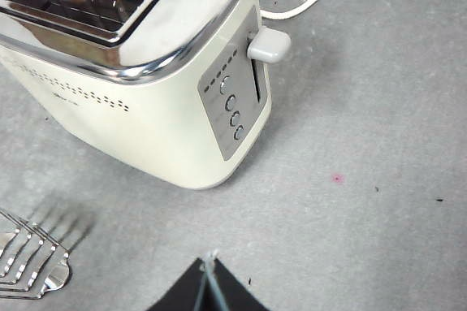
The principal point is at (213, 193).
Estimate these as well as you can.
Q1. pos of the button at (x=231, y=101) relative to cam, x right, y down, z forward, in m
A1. (0.015, -0.075, 0.297)

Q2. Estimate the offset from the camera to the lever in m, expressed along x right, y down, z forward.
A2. (0.042, -0.112, 0.280)

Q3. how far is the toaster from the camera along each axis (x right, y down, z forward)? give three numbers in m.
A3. (-0.036, -0.071, 0.233)

